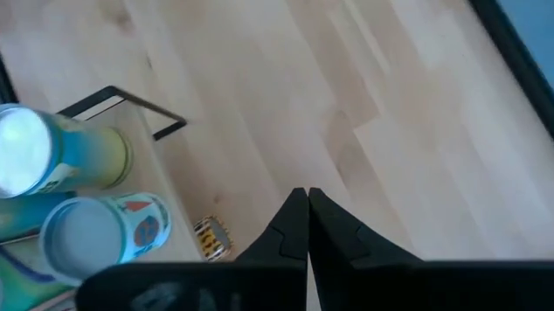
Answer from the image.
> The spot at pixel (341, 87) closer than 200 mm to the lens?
No
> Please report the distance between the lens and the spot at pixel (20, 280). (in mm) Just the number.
226
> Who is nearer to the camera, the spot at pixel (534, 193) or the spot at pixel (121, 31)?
spot at pixel (534, 193)
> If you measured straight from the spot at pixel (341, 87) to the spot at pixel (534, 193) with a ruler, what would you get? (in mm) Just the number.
313
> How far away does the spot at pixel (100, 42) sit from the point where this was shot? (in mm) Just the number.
473
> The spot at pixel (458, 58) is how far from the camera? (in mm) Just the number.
420
